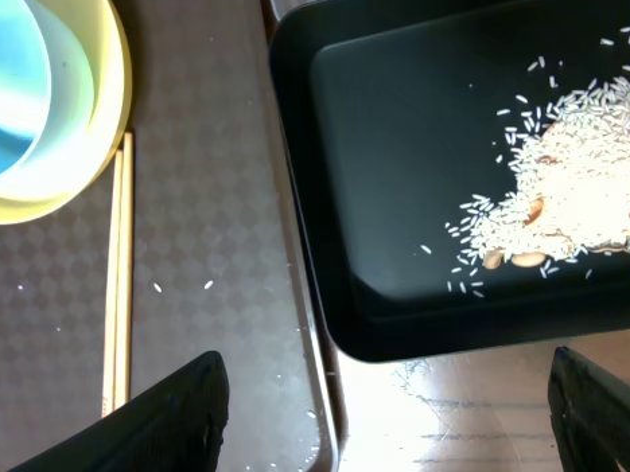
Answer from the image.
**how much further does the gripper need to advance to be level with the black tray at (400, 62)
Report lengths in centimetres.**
~19.1 cm

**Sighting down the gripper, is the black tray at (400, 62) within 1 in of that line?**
no

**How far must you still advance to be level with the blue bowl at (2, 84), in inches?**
~8.4 in

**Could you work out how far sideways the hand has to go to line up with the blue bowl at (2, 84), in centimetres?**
24.0 cm left

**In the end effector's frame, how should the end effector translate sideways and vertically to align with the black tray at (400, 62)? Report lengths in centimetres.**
1.1 cm right, 5.4 cm up

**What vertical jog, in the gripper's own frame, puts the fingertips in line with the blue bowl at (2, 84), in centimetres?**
4.1 cm up

